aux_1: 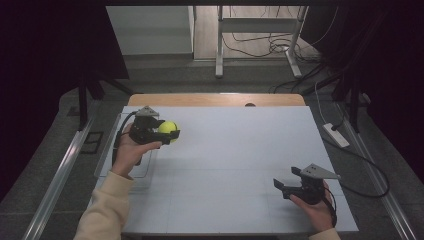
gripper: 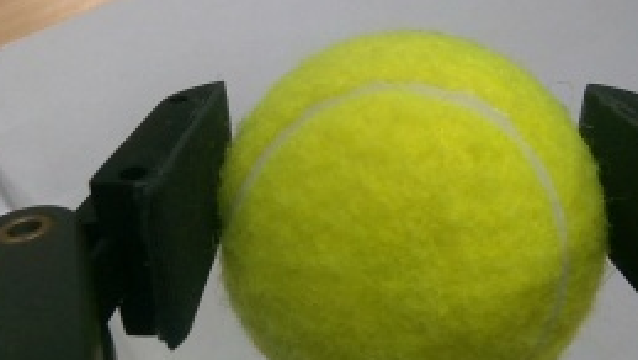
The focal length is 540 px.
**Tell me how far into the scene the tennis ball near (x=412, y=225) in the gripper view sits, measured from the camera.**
It's about 8.0 cm away.

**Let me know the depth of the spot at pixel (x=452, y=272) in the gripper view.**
8.0 cm.

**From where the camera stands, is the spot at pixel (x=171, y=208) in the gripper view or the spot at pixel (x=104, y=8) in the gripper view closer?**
Closer: the spot at pixel (x=171, y=208) in the gripper view

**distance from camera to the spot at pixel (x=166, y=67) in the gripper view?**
It's roughly 30.1 cm from the lens.

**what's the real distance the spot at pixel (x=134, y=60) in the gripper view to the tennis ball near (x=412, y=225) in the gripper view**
About 26.2 cm.

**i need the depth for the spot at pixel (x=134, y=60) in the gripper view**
The camera is 30.3 cm from the spot at pixel (x=134, y=60) in the gripper view.

